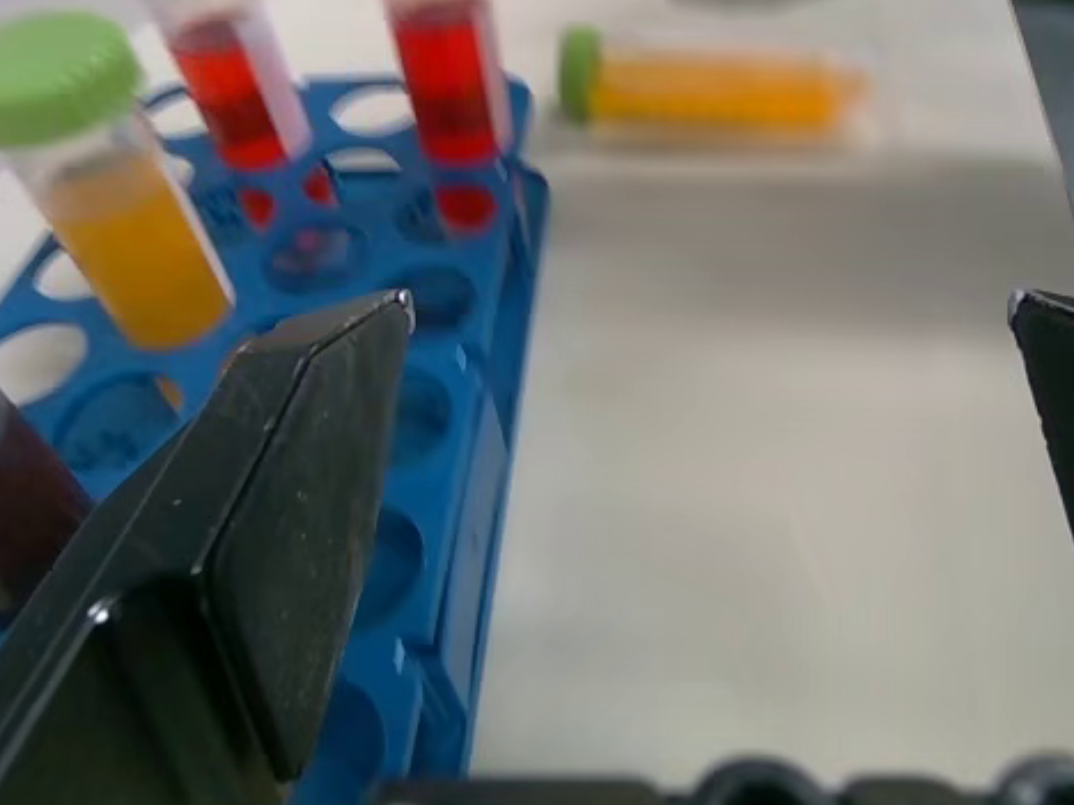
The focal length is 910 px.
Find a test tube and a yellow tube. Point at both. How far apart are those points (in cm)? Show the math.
Test tube: pixel (40, 88), depth ≈ 17.3 cm
Yellow tube: pixel (698, 92), depth ≈ 34.0 cm
Difference in the image plane ≈ 14.2 cm
Depth difference = 34.0 - 17.3 = 16.7 cm
Distance = √(difference in the image plane² + depth difference²) = √(14.2² + 16.7²) = 21.9 cm
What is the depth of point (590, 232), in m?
0.311
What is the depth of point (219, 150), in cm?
27.4
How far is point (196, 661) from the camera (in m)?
0.061
